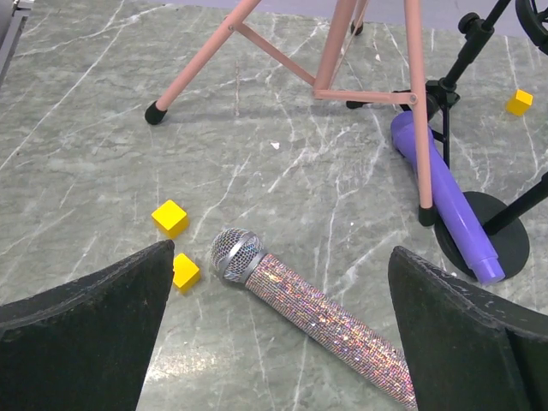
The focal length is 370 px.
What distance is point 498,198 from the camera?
0.47 m

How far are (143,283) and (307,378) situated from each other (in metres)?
0.26

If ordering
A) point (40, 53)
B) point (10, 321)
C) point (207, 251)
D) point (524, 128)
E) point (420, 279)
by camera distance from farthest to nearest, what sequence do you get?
point (524, 128) → point (40, 53) → point (207, 251) → point (420, 279) → point (10, 321)

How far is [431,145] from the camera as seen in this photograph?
0.44m

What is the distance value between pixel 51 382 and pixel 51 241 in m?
0.34

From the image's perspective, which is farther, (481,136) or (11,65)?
(481,136)

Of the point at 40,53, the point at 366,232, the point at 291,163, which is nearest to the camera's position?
the point at 366,232

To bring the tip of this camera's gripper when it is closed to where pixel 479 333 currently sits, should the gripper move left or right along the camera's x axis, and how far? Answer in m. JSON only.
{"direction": "right", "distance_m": 0.040}

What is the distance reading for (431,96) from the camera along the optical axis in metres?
0.44

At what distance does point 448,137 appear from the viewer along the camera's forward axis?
0.44 metres

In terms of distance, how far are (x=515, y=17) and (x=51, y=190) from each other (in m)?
0.78

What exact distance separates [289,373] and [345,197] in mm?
206

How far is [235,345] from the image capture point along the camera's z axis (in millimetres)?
343

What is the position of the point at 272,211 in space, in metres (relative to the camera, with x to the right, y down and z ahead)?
(-0.001, 0.007, 0.416)

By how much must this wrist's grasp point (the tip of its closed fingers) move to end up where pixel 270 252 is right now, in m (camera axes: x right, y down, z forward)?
(-0.006, 0.031, 0.243)

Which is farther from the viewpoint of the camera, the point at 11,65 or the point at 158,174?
the point at 11,65

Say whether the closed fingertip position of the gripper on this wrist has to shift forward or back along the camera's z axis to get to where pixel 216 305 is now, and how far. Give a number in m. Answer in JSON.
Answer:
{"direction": "forward", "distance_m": 0.210}

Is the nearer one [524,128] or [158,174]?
[158,174]

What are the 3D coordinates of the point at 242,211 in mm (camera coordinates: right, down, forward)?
(-34, 6, 413)

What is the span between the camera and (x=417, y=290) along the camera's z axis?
0.11 metres

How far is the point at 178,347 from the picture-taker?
13.28 inches

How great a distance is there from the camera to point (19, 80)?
46.4 cm

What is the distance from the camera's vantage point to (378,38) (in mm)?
601

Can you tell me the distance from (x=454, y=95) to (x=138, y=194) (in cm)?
38.7

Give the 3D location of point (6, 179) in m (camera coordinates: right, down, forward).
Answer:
(-0.278, -0.027, 0.397)

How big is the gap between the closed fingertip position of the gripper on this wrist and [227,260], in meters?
0.20

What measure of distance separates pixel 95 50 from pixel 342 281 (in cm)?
43.9
